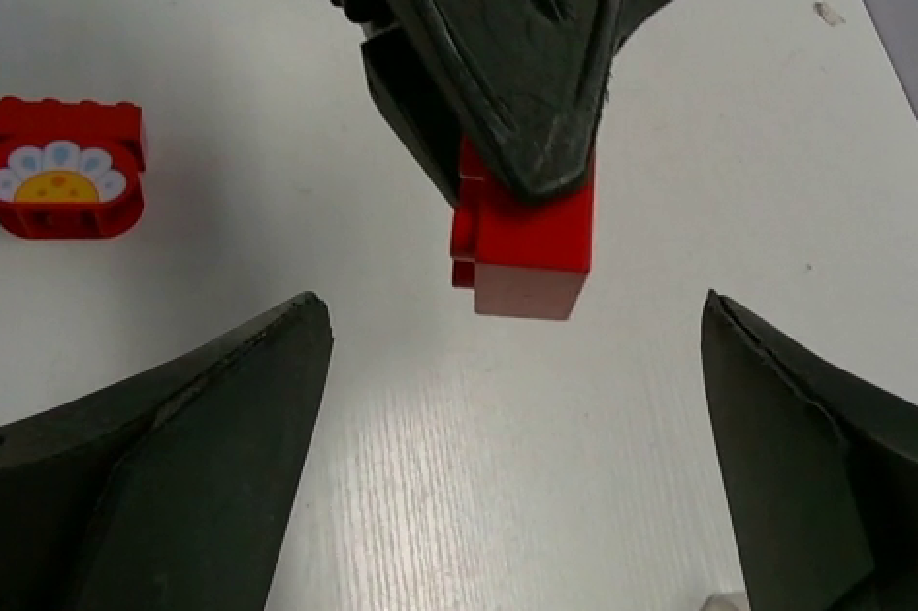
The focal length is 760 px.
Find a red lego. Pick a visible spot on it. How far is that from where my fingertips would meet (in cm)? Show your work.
Where the fingertips would meet: at (513, 313), depth ≈ 14.9 cm
Red lego: at (61, 169), depth ≈ 34.4 cm
Forward = object depth − fingertip depth = 34.4 − 14.9 = 19.5 cm
Right of the fingertips ≈ -21.5 cm
Down from the fingertips ≈ -4.3 cm
Distance = √(forward² + right² + down²) = √(19.5² + (-21.5)² + (-4.3)²) = 29.3 cm
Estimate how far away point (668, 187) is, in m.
0.507
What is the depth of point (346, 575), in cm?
33.6
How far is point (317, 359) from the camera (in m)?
0.142
